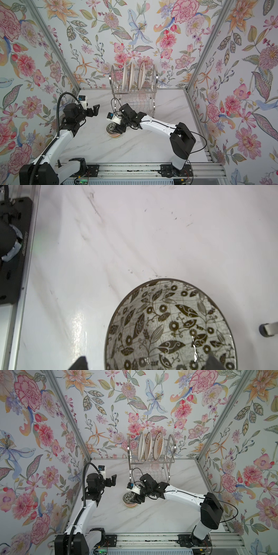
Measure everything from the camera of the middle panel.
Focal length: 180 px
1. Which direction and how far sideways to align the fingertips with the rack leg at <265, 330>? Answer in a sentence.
My estimate is 16.0cm right.
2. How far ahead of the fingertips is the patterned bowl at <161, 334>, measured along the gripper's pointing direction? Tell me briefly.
Around 8.2cm forward.
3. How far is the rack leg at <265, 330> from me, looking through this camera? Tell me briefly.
Somewhere near 23.1cm.
